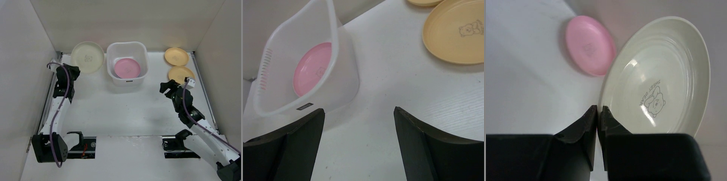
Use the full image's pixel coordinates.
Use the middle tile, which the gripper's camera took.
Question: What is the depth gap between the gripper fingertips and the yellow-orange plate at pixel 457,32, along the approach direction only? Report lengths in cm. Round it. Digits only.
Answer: 24

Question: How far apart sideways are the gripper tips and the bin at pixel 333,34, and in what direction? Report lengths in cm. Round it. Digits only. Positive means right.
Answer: -6

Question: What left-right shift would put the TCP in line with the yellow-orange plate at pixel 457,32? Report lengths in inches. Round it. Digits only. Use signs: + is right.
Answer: 9

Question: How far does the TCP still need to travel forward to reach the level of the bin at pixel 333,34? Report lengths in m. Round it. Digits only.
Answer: 0.23

